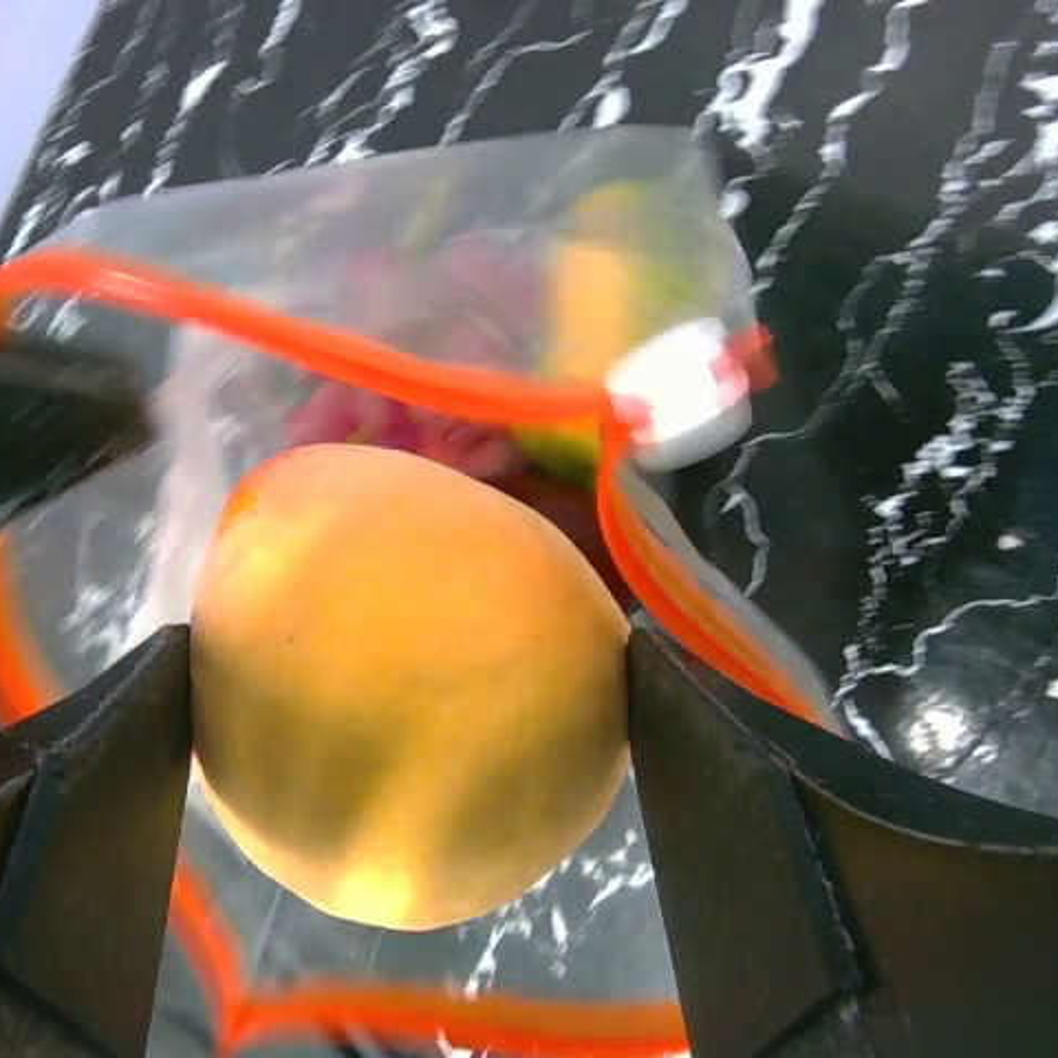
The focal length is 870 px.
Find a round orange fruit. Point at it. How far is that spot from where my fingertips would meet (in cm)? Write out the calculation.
Where the fingertips would meet: at (415, 651), depth ≈ 14.9 cm
Round orange fruit: at (406, 673), depth ≈ 12.5 cm
Ahead = object depth - fingertip depth = 12.5 - 14.9 = -2.4 cm
Right of the fingertips ≈ -0.1 cm
Down from the fingertips ≈ 0.0 cm
Total distance = √(ahead² + right² + down²) = √((-2.4)² + (-0.1)² + 0.0²) = 2.4 cm
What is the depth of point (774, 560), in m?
0.314
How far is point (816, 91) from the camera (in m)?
0.321
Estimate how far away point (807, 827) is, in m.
0.080
